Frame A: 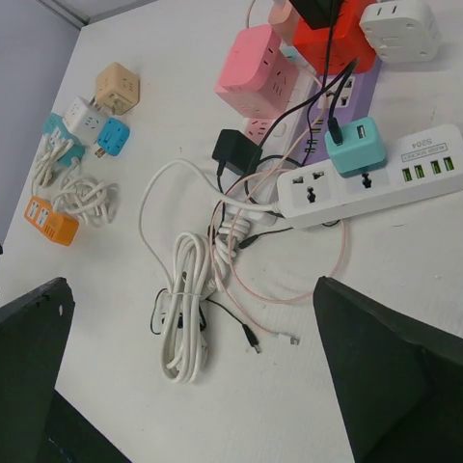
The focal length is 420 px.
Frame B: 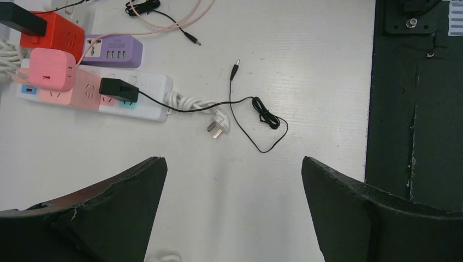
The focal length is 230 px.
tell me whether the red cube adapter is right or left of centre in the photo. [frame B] left
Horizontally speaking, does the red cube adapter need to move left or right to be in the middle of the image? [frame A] left
